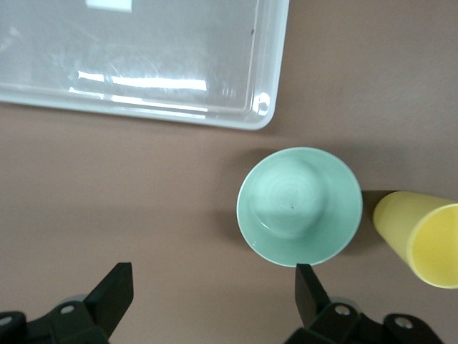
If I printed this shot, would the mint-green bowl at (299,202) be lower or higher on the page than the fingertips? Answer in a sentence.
In the shot, the mint-green bowl at (299,202) appears higher than the fingertips.
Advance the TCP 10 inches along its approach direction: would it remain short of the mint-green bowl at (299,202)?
No.
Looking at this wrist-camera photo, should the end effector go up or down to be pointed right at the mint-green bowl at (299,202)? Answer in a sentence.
From the wrist cam's viewpoint, getting the tool on the mint-green bowl at (299,202) means going up.
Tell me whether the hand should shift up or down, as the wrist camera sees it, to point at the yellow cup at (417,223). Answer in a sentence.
Per the wrist feed, pointing the jaws at the yellow cup at (417,223) needs a move up.
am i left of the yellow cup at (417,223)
Yes.
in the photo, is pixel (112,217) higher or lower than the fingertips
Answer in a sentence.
Pixel (112,217) is higher in the photo.
